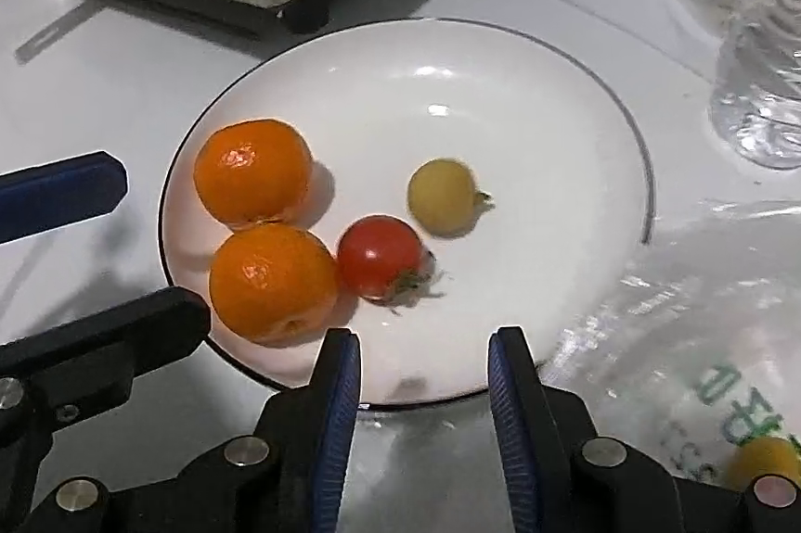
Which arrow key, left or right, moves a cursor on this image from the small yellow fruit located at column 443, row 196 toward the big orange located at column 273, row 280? Left.
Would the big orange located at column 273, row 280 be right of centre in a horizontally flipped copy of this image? Yes.
